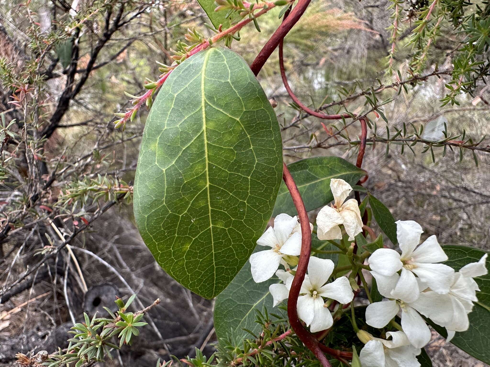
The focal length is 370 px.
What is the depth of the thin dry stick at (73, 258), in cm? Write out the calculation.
Endpoints: (50, 219), (87, 290)
True size: about 6.2 cm
Size in pixels = sqrt((87 - 50)^2 + (290 - 219)^2) = 80 px
Distance = focal length * true size / size in pixels = 370 * 6.2 / 80 = 28.7 cm
